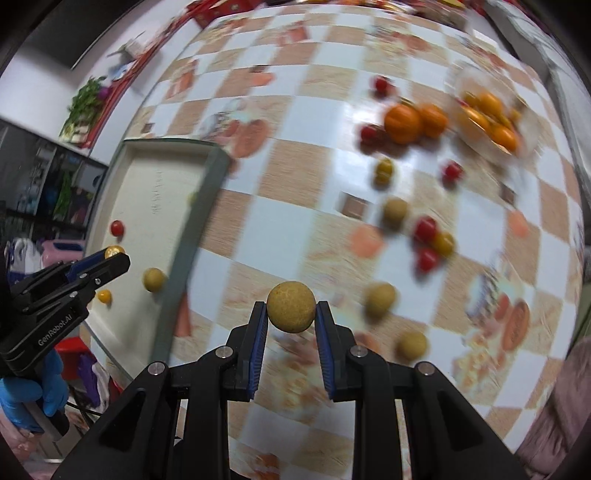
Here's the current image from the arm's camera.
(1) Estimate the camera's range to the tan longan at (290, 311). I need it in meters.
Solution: That's 0.107 m.
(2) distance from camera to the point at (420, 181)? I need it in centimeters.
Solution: 17.8 cm from the camera.
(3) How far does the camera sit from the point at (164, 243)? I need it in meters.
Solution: Roughly 0.236 m from the viewpoint.
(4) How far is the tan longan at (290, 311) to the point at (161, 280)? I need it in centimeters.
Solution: ~17.8 cm
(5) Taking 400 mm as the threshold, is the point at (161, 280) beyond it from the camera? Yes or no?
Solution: no
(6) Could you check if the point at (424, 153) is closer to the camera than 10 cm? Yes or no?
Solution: no
